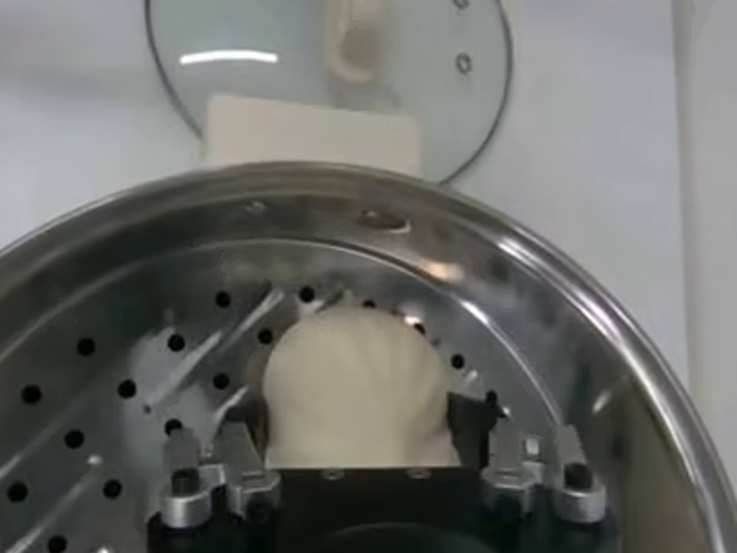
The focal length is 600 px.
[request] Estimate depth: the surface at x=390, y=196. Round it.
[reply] 0.21 meters
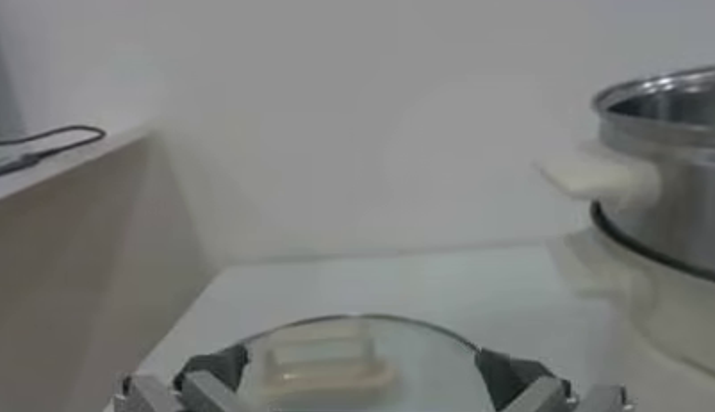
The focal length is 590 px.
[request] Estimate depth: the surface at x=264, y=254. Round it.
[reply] 0.79 meters
